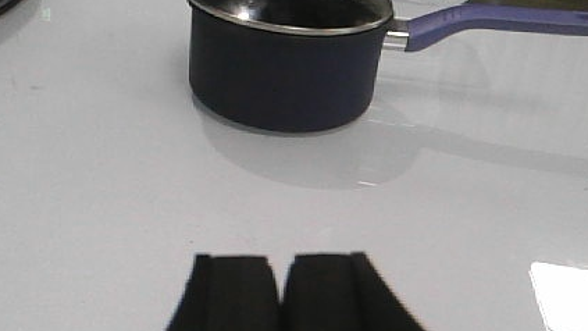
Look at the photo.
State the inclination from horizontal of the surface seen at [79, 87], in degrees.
0°
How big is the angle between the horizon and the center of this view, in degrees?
32°
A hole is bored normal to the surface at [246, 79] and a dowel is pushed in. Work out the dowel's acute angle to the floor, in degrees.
7°
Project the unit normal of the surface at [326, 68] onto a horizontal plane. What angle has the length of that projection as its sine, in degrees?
81°
